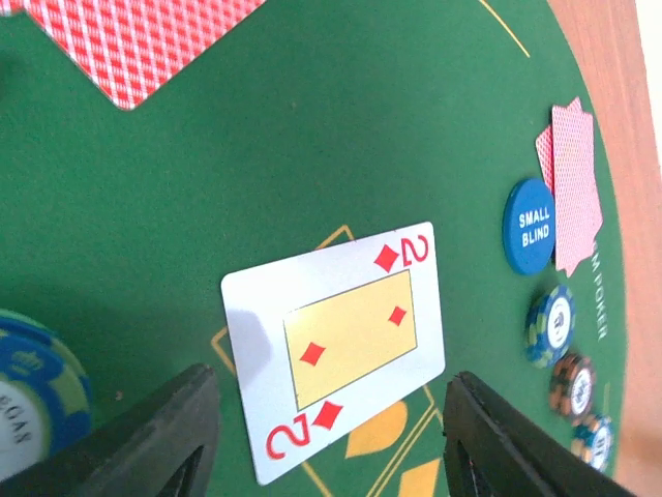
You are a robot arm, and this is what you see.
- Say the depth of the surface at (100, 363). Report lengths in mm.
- Its depth is about 89 mm.
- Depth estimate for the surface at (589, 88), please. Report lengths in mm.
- It's roughly 251 mm from the lens.
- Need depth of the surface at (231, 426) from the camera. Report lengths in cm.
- It's about 11.0 cm away.
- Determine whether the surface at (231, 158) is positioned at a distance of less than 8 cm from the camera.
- no
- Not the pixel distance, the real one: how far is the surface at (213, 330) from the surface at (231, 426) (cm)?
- Roughly 2.7 cm.
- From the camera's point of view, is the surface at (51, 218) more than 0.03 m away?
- yes
